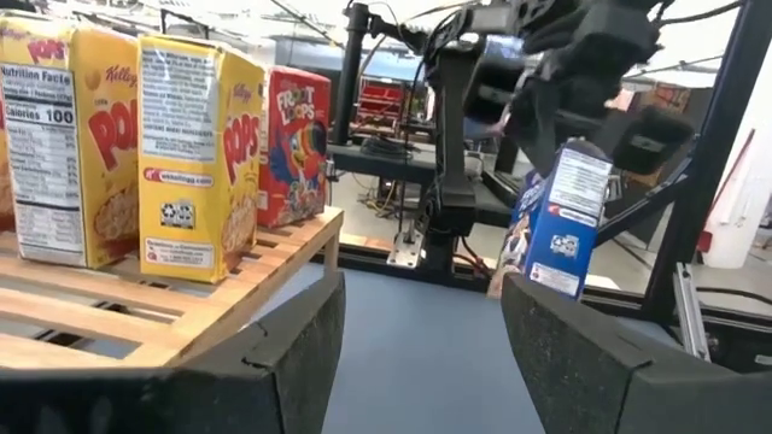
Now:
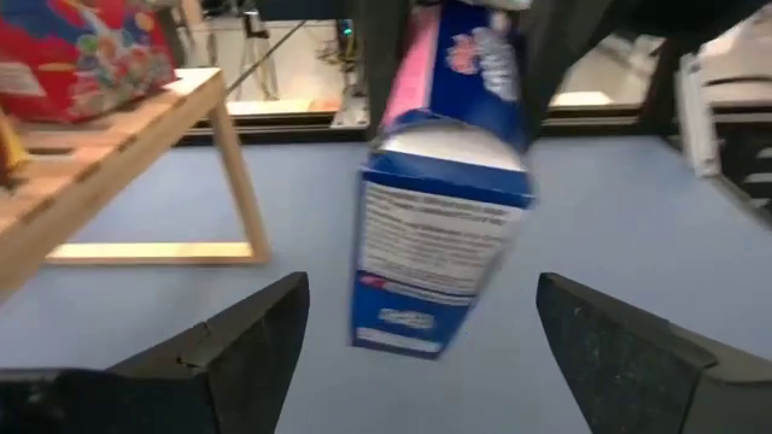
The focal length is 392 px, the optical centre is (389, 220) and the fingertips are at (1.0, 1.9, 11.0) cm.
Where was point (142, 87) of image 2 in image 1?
[306, 213]
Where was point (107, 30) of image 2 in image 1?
[304, 180]
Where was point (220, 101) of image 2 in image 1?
[338, 230]
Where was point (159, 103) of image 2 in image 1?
[313, 224]
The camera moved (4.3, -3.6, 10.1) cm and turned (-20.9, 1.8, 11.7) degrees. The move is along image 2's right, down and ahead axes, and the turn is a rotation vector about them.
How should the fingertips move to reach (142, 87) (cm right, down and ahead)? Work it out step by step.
Same point in image 1: (306, 213)
Lens distortion: small
Without the rotation = (306, 213) rotated by (20.9, -1.8, -11.7) degrees = (272, 83)
Parallax in x = 272 - 142 = 130 px
Pixels from centre = 272 - 389 = -117 px
Depth = (focal length × move right - pixels from centre × move ahead) / parallax = (392 × 4.3 - (-117) × 10.1) / 130 = (1685.6 - (-1181.7)) / 130 = 2867.3 / 130 = 22.1 cm
Right of the camera ≈ -14.1 cm
Down from the camera ≈ -7.6 cm
From the fingertips = (right, down, depth) - fingertips = (-14.1, -7.6, 22.1) - (1.0, 1.9, 11.0) = (-15.1, -9.5, 11.1) cm
Would the fingertips close on that exact spot? no
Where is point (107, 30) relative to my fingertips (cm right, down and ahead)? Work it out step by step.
Same point in image 1: (304, 180)
Lens distortion: small
Without the rotation = (304, 180) rotated by (20.9, -1.8, -11.7) degrees = (259, 46)
Parallax in x = 259 - 107 = 152 px
Pixels from centre = 259 - 389 = -130 px
Depth = (focal length × move right - pixels from centre × move ahead) / parallax = (392 × 4.3 - (-130) × 10.1) / 152 = (1685.6 - (-1313)) / 152 = 2998.6 / 152 = 19.7 cm
Right of the camera ≈ -14.4 cm
Down from the camera ≈ -9.7 cm
From the fingertips = (right, down, depth) - fingertips = (-14.4, -9.7, 19.7) - (1.0, 1.9, 11.0) = (-15.4, -11.6, 8.7) cm
Would the fingertips close on that exact spot? no
